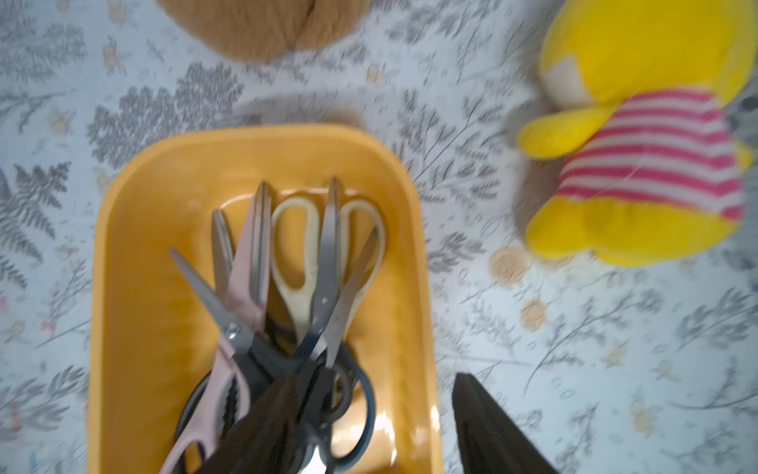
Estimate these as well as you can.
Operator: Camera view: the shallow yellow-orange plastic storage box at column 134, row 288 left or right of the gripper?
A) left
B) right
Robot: A
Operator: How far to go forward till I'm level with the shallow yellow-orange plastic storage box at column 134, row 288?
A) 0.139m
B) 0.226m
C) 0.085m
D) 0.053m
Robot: D
